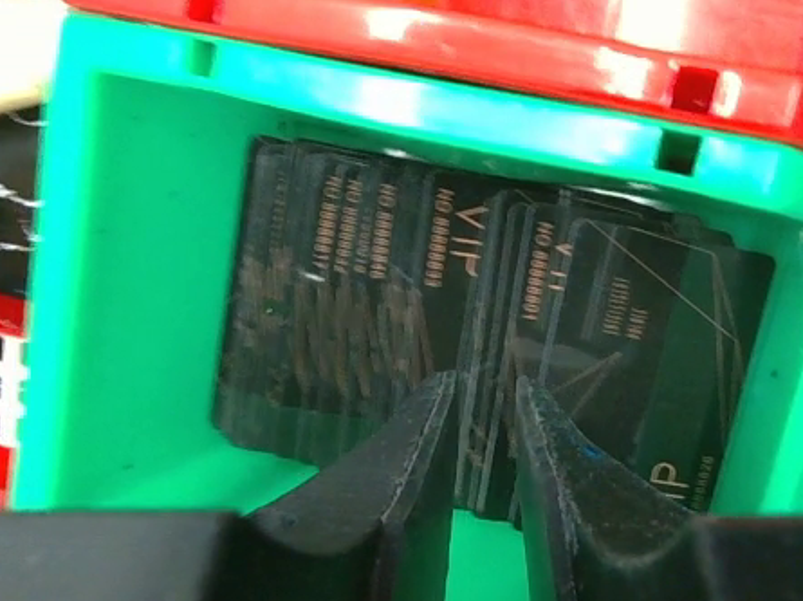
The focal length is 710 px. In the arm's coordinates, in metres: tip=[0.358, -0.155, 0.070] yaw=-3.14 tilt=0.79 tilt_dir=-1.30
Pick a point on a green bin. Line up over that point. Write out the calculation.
Green bin: at (110, 228)
Spot straight below the gripper: (520, 361)
Gap right in the image ≈ -0.080 m
Gap up in the image ≈ 0.033 m
Image right, in the arm's axes = (cos(yaw), sin(yaw)) = (cos(-3.14), sin(-3.14)) = (-1.000, -0.002)
Image up, in the arm's axes = (-sin(yaw), cos(yaw)) = (0.002, -1.000)
Move = gap right × image right + gap up × image up = -0.080 × (-1.000, -0.002) + 0.033 × (0.002, -1.000) = (0.080, -0.033) m
New position = tip + move = (0.358, -0.155) + (0.080, -0.033) = (0.438, -0.188) m
Length of the move = √(0.080² + (-0.033)²) = 0.087 m
Lined up before the move (within 0.02 m)? 0.087 ≥ 0.02, so no
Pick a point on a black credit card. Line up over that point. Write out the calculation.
Black credit card: at (480, 255)
Spot straight below the gripper: (520, 361)
Gap right in the image ≈ -0.010 m
Gap up in the image ≈ 0.027 m
Image right, in the arm's axes = (cos(yaw), sin(yaw)) = (cos(-3.14), sin(-3.14)) = (-1.000, -0.002)
Image up, in the arm's axes = (-sin(yaw), cos(yaw)) = (0.002, -1.000)
Move = gap right × image right + gap up × image up = -0.010 × (-1.000, -0.002) + 0.027 × (0.002, -1.000) = (0.010, -0.027) m
New position = tip + move = (0.358, -0.155) + (0.010, -0.027) = (0.368, -0.182) m
Length of the move = √(0.010² + (-0.027)²) = 0.029 m
Lined up before the move (within 0.02 m)? 0.029 ≥ 0.02, so no
